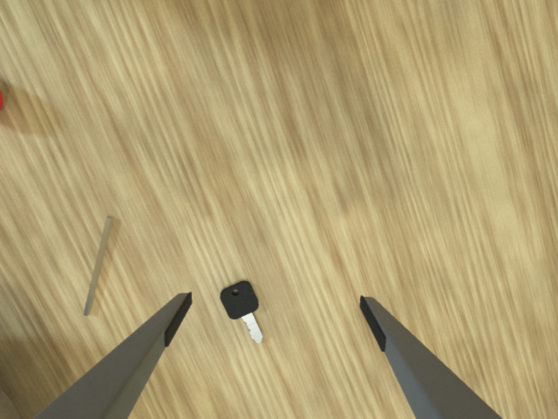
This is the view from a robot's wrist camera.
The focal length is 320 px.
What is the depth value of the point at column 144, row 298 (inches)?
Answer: About 7.6 inches
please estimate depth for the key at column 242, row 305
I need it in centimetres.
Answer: About 19.5 centimetres
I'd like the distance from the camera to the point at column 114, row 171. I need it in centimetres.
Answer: About 18.1 centimetres
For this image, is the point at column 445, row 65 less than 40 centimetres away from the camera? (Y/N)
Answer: Y
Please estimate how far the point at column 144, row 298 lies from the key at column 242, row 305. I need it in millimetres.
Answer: About 58 millimetres
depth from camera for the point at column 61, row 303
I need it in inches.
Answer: About 7.4 inches
